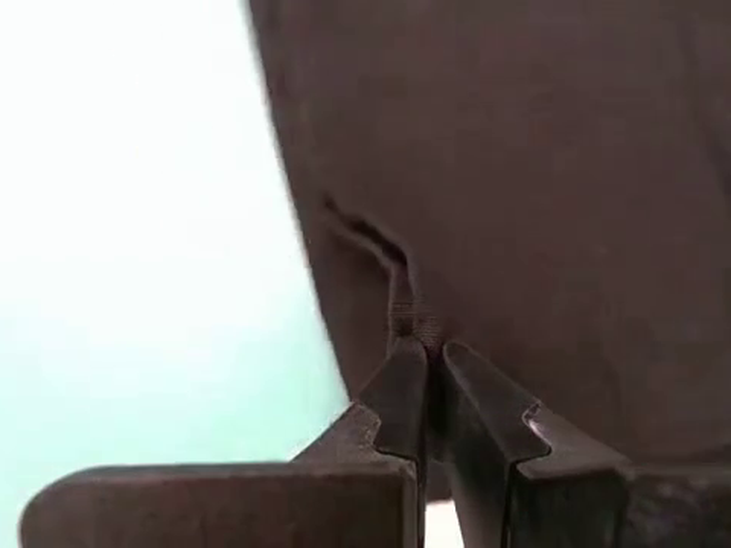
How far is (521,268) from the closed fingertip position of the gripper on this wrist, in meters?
0.04

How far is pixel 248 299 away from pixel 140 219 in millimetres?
41

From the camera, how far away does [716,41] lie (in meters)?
0.13

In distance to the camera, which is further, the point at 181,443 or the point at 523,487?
the point at 181,443

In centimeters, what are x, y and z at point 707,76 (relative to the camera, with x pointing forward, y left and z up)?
(13.4, -9.7, 5.6)

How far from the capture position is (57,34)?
0.16 m

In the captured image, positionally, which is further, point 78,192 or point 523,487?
point 78,192

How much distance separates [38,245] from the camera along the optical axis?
151 millimetres

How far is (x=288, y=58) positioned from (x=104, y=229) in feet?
0.25

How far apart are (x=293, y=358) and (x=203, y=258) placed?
4.1 cm

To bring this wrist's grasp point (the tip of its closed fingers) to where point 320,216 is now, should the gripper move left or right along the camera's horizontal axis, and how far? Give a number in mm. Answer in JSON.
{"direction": "left", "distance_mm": 27}

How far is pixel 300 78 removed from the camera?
5.55 inches

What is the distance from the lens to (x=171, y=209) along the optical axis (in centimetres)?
15.2

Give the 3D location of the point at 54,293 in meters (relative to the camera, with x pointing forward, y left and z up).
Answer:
(0.150, 0.093, -0.006)

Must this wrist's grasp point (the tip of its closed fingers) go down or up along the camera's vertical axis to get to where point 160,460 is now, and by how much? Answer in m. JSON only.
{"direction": "down", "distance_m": 0.035}

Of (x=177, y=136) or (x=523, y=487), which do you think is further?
(x=177, y=136)

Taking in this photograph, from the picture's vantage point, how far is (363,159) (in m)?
0.14

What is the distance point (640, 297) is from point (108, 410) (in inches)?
6.11

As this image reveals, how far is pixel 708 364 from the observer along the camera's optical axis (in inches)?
5.14

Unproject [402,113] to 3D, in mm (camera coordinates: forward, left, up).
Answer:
(139, -11, 45)

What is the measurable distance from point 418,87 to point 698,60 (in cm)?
8.0

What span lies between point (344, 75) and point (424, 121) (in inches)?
1.03

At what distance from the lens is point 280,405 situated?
147mm

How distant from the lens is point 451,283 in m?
0.13

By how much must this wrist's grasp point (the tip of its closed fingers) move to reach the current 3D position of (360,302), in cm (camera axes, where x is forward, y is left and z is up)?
(2.4, 1.6, 1.2)
